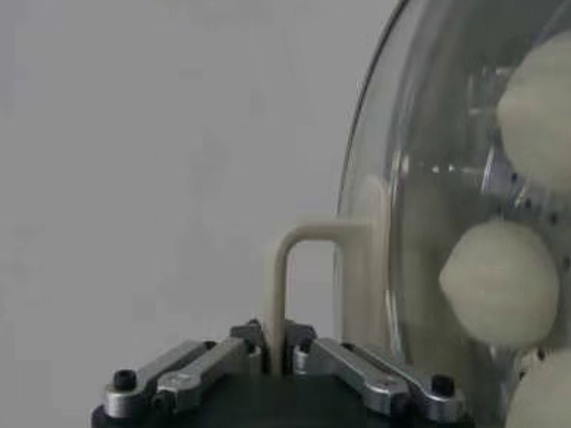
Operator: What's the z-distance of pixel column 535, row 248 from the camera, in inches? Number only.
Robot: 10.6
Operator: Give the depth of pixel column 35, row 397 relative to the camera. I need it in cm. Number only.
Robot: 48.2
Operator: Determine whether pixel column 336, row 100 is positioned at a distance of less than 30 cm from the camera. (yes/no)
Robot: No
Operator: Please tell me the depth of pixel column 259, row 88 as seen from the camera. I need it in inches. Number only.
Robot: 20.0
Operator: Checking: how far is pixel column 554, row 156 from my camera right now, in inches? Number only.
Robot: 9.2
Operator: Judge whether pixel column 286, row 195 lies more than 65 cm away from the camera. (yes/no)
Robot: No
